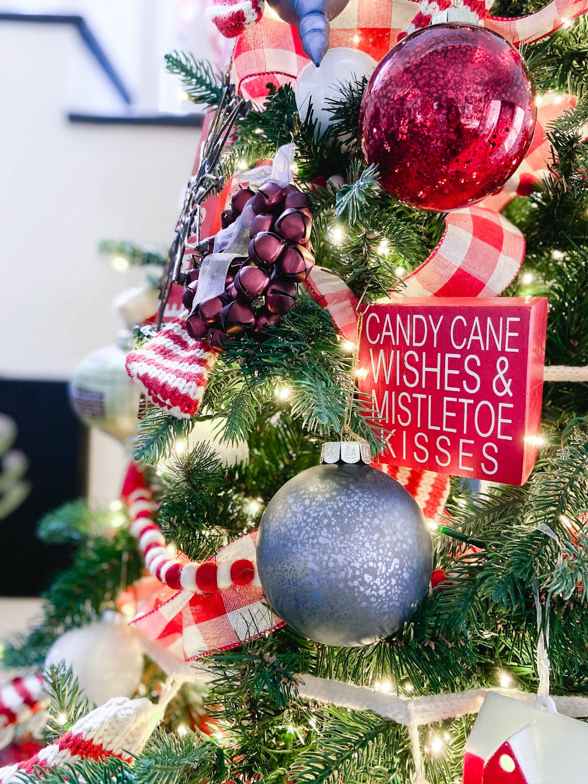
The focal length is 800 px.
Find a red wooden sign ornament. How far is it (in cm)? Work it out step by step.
Location: (456, 383)
Opposite edges: (373, 305), (533, 460)
Apparent size = √((533 - 373)² + (460 - 305)²) = 223 px
True size ≈ 10.2 cm
Distance from the camera = focal length · true size / apparent size = 800 · 10.2 / 223 = 36.6 cm
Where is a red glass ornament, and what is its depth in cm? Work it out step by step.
Location: (448, 116)
Opposite edges: (408, 202), (488, 30)
Apparent size = √((488 - 408)² + (202 - 30)²) = 190 px
True size ≈ 8.1 cm
Distance from the camera = focal length · true size / apparent size = 800 · 8.1 / 190 = 34.1 cm
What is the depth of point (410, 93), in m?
0.342
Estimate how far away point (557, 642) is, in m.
0.360
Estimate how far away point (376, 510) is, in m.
0.343
